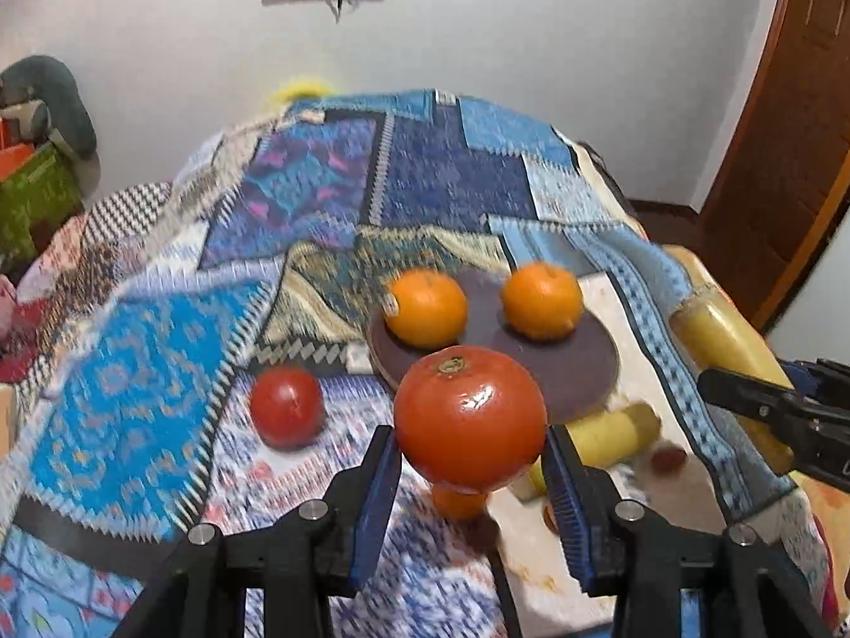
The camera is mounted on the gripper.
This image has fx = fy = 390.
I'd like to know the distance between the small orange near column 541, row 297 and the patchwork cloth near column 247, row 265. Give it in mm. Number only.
295

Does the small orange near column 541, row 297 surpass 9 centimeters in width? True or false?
false

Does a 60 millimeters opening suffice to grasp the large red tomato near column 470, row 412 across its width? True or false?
true

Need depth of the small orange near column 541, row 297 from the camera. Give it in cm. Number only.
30.0

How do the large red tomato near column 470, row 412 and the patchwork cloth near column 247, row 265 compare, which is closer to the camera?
large red tomato

